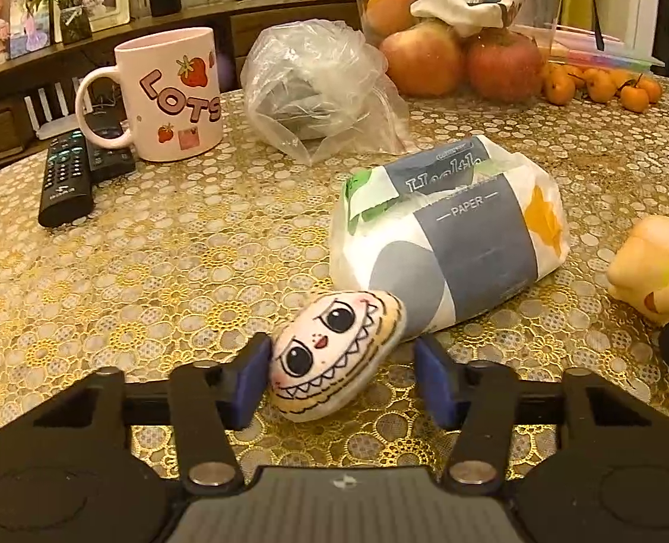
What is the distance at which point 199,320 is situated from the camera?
7.67 inches

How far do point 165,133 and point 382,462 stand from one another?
27.8 centimetres

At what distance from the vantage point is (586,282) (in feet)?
0.642

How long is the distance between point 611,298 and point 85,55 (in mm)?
1710

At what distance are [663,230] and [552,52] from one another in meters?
0.381

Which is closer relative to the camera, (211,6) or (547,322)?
(547,322)

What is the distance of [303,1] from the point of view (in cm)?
126.4

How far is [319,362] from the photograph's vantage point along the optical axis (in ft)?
0.420

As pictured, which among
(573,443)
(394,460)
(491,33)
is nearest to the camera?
(573,443)

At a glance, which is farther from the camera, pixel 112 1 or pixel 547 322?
pixel 112 1

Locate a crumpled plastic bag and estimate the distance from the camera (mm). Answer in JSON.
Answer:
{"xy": [319, 90], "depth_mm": 285}

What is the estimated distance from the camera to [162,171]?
1.038 ft

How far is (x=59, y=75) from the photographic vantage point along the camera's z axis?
1.287m

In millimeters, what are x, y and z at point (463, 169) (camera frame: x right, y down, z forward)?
(53, -42, 176)

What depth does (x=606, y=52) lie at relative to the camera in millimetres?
411

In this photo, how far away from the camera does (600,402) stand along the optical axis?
0.080 m

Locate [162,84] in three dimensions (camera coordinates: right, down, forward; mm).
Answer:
(-125, -133, 285)

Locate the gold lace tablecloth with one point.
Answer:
[170,267]

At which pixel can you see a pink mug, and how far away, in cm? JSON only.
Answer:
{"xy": [170, 94], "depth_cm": 29.0}
